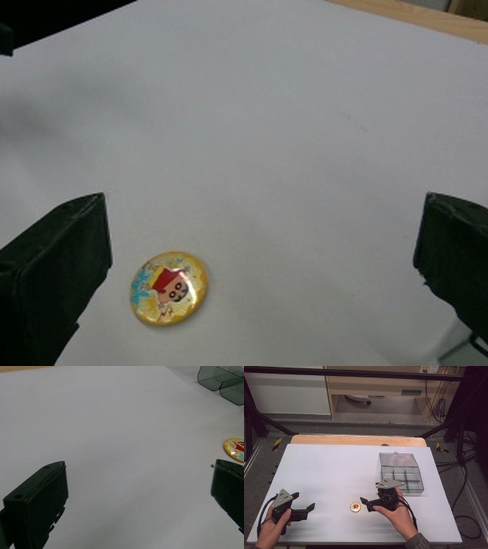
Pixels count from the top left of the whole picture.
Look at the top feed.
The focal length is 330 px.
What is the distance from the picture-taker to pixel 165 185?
0.783ft

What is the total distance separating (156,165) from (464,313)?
0.216 meters

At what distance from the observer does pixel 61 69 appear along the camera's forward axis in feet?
1.192

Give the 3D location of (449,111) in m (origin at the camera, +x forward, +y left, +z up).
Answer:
(0.270, -0.164, 0.057)

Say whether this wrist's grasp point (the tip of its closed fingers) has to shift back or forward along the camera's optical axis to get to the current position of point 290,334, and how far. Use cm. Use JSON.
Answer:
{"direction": "forward", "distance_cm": 5.5}

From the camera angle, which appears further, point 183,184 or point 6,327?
point 183,184

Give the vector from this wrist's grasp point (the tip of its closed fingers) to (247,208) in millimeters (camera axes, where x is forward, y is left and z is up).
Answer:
(108, 2, -10)

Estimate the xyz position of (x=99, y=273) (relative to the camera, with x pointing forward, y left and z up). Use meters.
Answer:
(0.081, 0.036, -0.023)

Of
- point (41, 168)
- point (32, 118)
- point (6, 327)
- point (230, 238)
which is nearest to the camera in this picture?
point (6, 327)

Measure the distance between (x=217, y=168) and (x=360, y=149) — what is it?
10.8 cm

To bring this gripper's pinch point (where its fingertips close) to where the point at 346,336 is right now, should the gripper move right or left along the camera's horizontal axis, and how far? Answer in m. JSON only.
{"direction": "right", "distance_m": 0.046}

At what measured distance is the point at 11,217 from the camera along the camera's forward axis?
228mm

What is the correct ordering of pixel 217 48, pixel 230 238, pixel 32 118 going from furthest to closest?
1. pixel 217 48
2. pixel 32 118
3. pixel 230 238

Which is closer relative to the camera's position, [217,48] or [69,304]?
[69,304]

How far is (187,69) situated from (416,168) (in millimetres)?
235

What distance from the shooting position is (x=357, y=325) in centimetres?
16.8

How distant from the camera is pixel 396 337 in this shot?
0.537 ft

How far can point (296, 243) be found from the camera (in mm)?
201

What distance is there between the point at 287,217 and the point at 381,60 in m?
0.210

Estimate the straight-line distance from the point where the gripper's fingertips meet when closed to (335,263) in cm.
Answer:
10.0

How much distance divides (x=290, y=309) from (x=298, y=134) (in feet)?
0.454

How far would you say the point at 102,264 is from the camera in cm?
8.3

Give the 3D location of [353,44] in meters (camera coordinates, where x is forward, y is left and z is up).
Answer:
(0.349, -0.113, 0.144)

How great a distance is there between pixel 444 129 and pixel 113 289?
0.259m

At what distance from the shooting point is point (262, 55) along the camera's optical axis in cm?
34.8

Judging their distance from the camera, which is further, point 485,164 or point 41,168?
point 41,168

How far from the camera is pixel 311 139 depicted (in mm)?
260
